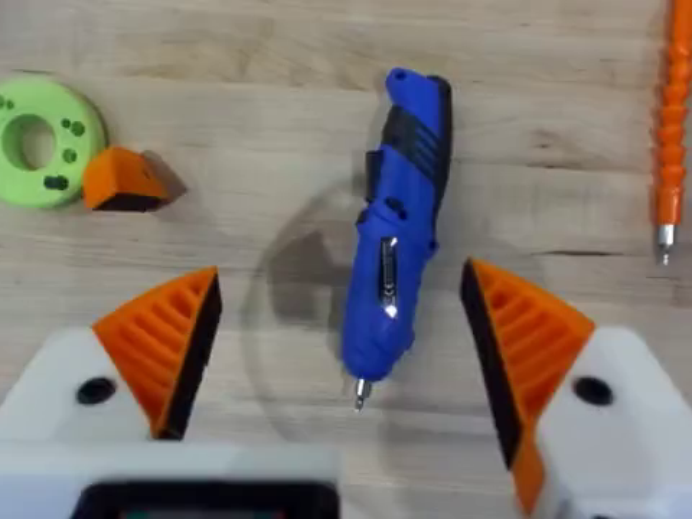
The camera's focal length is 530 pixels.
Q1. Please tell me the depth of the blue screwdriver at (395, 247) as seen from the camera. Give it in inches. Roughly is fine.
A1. 13

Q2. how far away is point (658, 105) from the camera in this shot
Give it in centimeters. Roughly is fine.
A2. 38

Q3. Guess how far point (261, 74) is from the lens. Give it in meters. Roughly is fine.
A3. 0.37

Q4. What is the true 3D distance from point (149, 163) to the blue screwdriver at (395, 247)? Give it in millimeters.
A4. 186

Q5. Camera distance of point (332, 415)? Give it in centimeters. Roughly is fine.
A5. 39

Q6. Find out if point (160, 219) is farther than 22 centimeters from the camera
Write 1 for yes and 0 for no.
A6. 1

